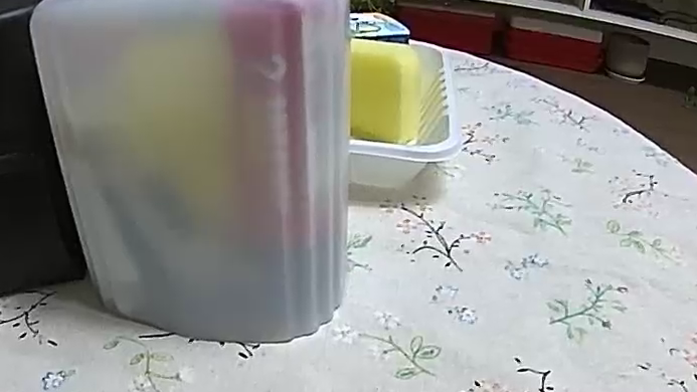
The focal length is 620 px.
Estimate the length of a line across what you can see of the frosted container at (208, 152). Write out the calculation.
True size ≈ 9.9 cm
Edges: (57, 151), (347, 149)
Size in pixels = sqrt((347 - 57)^2 + (151 - 149)^2) = 290 px
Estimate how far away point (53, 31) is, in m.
0.18
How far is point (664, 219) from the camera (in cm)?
30.0
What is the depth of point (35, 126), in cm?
22.2
